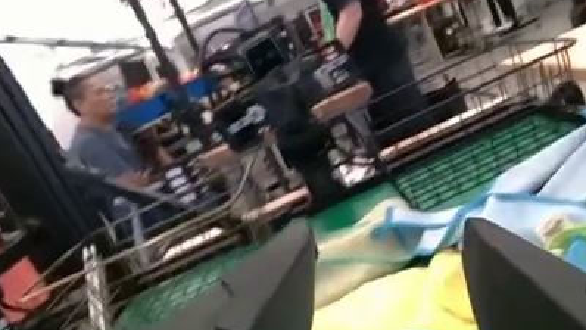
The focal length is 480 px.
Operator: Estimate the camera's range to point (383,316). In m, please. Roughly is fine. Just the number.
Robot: 0.38
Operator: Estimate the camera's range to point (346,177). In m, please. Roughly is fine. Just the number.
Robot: 0.79
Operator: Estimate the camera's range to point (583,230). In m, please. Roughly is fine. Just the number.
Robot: 0.31
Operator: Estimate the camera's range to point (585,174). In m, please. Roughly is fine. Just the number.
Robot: 0.40
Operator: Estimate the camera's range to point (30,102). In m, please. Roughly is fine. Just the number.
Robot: 0.76
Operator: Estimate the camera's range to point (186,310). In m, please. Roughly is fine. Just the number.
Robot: 0.07
